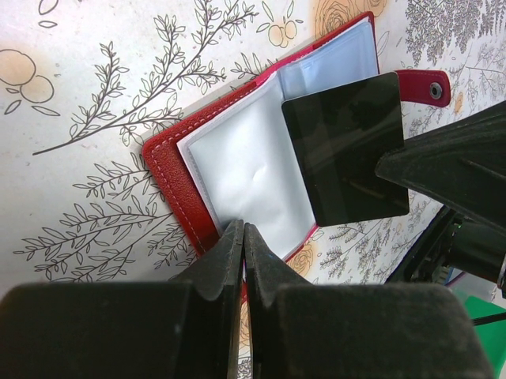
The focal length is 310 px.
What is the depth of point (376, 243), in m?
0.27
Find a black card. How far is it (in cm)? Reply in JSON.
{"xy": [343, 126], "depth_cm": 15.3}
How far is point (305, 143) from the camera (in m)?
0.16
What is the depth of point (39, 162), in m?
0.10
